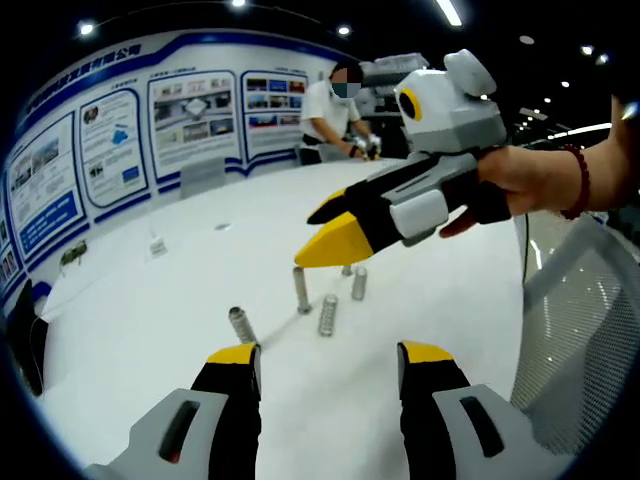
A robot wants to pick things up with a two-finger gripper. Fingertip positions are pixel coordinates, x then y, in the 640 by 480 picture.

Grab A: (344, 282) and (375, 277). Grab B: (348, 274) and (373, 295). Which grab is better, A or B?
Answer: A

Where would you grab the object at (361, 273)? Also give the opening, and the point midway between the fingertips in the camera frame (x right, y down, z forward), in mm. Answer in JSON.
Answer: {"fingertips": [[345, 282], [373, 284]], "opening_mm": 37, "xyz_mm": [45, 50, 272]}

